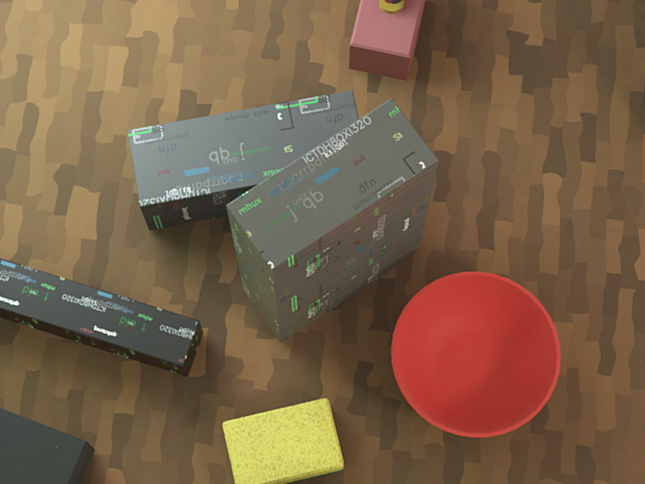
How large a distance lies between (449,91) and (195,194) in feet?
0.842

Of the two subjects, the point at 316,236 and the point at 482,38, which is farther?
the point at 482,38

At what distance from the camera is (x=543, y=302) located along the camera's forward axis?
1.238 metres

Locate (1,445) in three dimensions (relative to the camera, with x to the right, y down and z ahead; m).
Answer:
(-0.256, 0.162, 1.156)

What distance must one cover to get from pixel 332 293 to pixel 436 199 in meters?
0.144

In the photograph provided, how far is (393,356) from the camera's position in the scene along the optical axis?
117.2 centimetres

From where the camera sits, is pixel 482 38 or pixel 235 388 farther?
pixel 482 38

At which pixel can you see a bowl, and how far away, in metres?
[476,354], 1.221 metres

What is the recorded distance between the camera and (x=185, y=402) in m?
1.213

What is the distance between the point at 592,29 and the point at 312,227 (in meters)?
0.426

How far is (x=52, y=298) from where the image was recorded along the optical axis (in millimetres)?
1193

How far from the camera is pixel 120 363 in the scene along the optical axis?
4.012ft

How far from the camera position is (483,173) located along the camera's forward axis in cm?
127.2

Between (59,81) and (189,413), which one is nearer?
(189,413)

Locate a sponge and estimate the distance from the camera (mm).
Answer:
(284, 444), 1176 mm

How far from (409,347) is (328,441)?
104mm

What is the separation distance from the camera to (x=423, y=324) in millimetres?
1213

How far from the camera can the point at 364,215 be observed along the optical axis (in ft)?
3.407

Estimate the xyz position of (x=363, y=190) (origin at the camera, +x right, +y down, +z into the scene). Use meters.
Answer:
(0.029, -0.036, 1.027)
